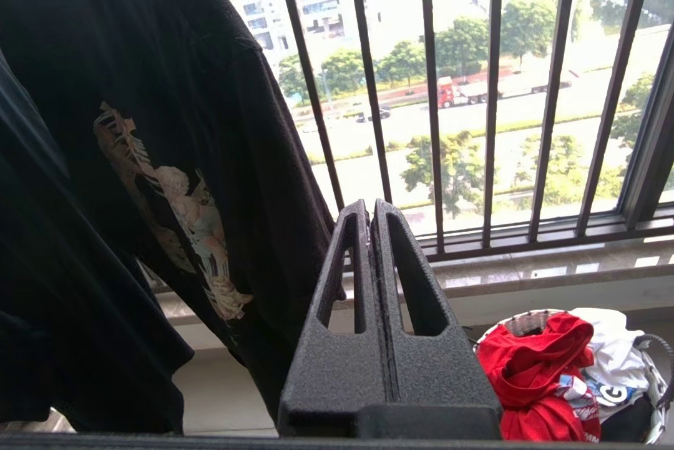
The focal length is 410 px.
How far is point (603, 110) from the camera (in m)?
0.906
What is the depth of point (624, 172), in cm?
105.3
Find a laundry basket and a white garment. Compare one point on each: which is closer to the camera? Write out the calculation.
Laundry basket: at (528, 320), depth: about 96.3 cm
White garment: at (616, 380), depth: about 81.3 cm
Compare the depths: 81.3 < 96.3
Answer: white garment
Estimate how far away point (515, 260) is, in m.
1.172
